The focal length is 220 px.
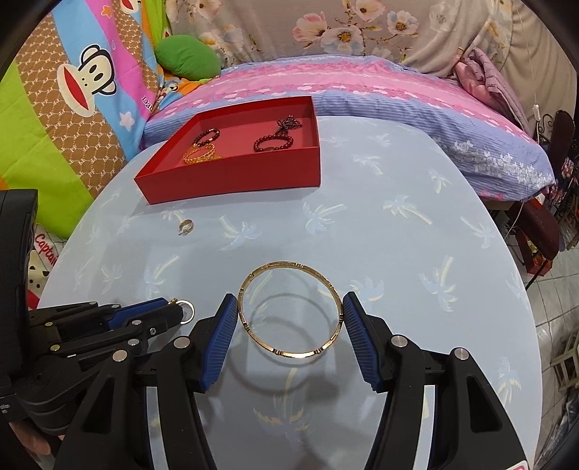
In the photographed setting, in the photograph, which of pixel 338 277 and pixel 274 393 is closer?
pixel 274 393

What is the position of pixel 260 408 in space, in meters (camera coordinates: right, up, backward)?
(-0.020, -0.110, -0.119)

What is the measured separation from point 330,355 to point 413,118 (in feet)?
1.61

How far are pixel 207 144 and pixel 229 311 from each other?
13.69 inches

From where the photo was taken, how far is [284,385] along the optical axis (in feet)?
0.42

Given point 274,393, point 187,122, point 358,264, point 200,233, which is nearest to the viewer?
point 274,393

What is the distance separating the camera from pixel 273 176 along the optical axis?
0.781ft

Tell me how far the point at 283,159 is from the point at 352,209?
0.285 ft

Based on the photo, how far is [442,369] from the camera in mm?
59

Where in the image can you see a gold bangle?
[290,309]

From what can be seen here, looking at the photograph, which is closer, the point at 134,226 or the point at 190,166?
the point at 190,166

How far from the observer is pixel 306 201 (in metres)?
0.23

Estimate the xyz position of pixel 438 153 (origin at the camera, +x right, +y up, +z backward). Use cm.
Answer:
(23.9, 14.5, -28.6)

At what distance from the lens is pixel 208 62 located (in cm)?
71.6

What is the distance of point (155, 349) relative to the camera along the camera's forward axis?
14.8 centimetres

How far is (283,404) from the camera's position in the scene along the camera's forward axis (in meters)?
0.12

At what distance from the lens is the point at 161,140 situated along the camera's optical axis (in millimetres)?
496

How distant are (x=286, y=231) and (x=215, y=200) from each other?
0.10 meters
